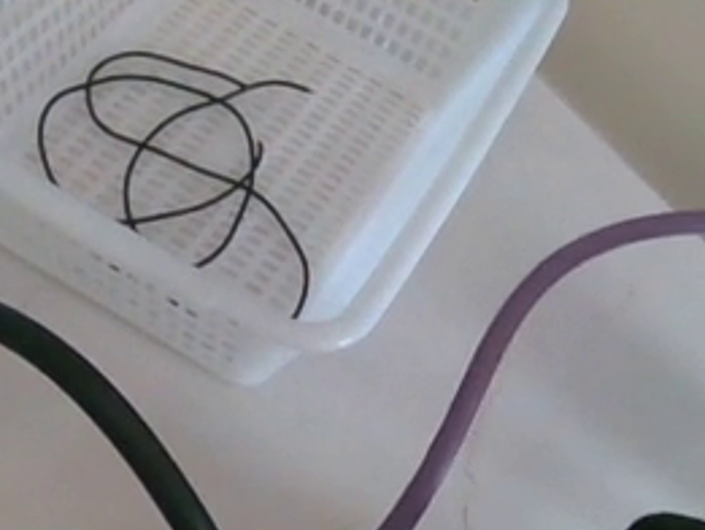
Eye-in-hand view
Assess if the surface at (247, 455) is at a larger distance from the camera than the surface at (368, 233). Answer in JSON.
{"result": false}

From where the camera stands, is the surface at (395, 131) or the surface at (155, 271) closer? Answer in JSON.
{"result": "surface at (155, 271)"}

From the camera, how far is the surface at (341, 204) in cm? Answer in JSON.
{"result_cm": 63.6}

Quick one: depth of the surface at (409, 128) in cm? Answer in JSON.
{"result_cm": 69.5}

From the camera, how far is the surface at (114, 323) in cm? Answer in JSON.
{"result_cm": 54.2}

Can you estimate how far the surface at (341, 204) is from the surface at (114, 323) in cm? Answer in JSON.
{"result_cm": 16.2}

